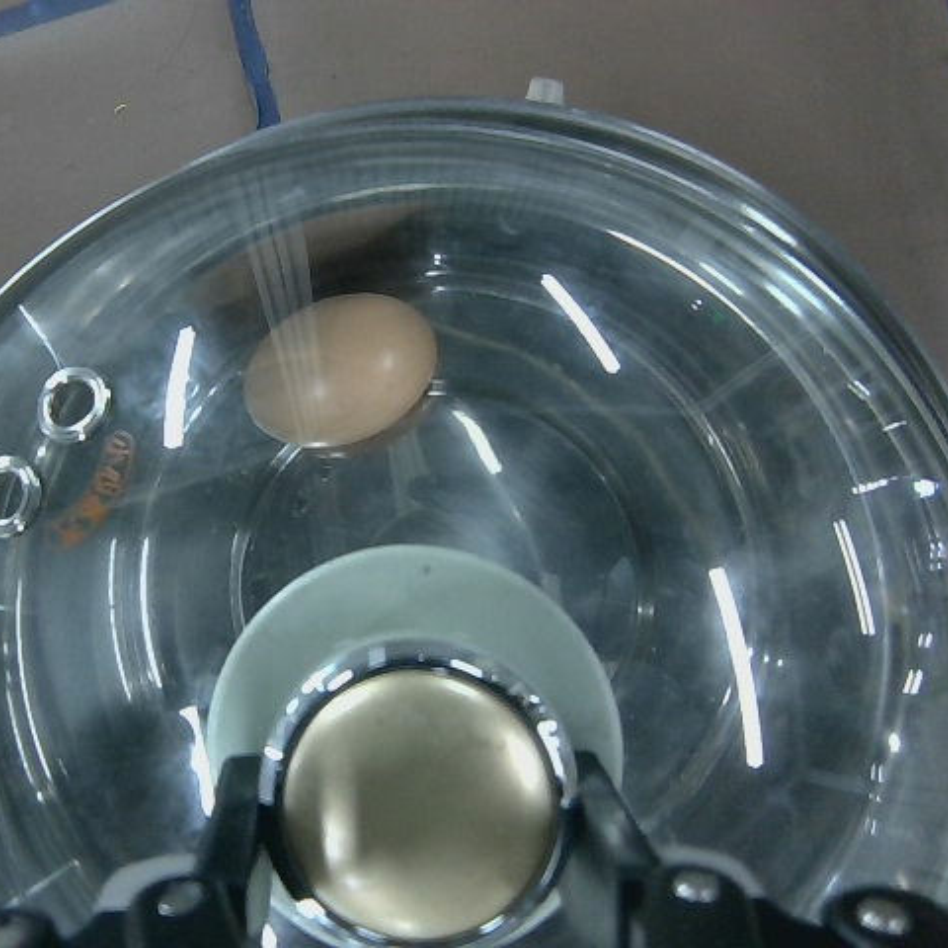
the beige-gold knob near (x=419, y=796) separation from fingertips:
2.6 cm
